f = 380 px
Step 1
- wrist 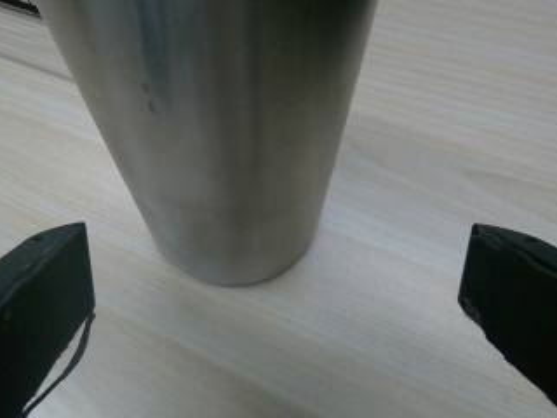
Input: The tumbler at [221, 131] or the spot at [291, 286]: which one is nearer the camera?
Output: The tumbler at [221, 131].
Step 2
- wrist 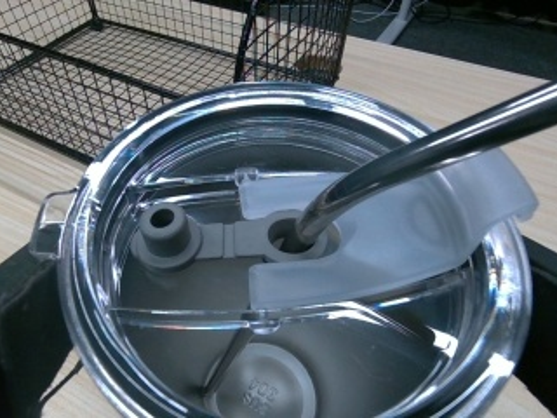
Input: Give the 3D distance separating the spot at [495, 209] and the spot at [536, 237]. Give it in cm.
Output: 26.4cm
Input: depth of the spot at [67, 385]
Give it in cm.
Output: 19.7cm from the camera.
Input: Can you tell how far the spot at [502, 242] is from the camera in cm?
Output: The depth is 7.5cm.
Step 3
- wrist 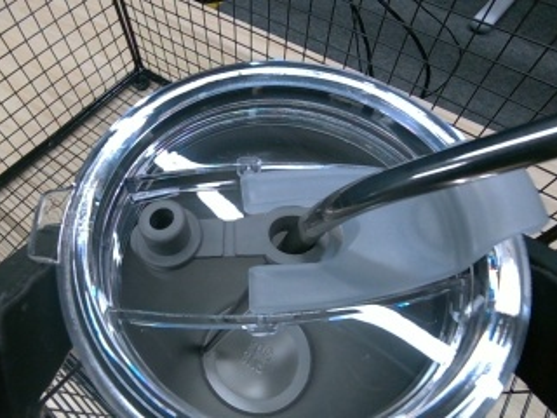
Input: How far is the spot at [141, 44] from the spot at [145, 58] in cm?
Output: ~2.2cm
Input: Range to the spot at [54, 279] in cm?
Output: About 6.7cm.
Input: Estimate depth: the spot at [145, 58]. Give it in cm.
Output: Estimated at 34.1cm.
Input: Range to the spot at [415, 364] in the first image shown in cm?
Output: 16.2cm from the camera.
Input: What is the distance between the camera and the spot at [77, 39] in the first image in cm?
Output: Somewhere near 7.6cm.
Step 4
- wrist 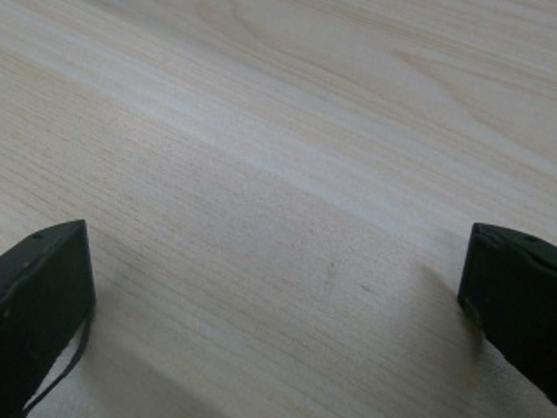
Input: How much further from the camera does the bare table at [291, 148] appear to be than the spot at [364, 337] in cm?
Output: Around 2.4cm, I think.
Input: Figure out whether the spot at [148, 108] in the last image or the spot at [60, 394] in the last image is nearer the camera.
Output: Going with the spot at [60, 394] in the last image.
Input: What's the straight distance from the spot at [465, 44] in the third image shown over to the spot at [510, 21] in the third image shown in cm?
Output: ~21.7cm
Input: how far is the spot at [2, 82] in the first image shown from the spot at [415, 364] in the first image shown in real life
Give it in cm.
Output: roughly 30.1cm
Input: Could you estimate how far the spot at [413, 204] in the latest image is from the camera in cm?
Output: 11.4cm, roughly.
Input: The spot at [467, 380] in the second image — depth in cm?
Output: It's 6.6cm away.
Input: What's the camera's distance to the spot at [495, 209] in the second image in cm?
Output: Roughly 7.2cm from the viewpoint.
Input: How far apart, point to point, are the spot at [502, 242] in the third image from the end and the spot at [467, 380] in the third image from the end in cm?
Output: That's roughly 2.6cm.
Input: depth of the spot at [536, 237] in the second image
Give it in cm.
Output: I'd say 29.0cm.
